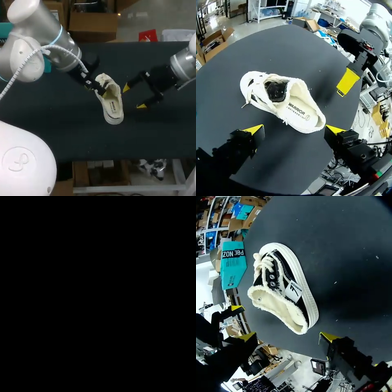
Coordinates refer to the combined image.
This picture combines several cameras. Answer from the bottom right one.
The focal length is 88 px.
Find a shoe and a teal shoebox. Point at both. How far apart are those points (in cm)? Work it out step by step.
Shoe: at (281, 294), depth ≈ 15.9 cm
Teal shoebox: at (232, 264), depth ≈ 38.2 cm
Offset in the image plane ≈ 33.6 cm
Depth offset = 38.2 − 15.9 = 22.3 cm
Total distance = √(offset in the image plane² + depth offset²) = √(33.6² + 22.3²) = 40.3 cm
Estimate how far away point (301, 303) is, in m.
0.174
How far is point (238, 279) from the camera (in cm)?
54.3
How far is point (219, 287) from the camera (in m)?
2.383
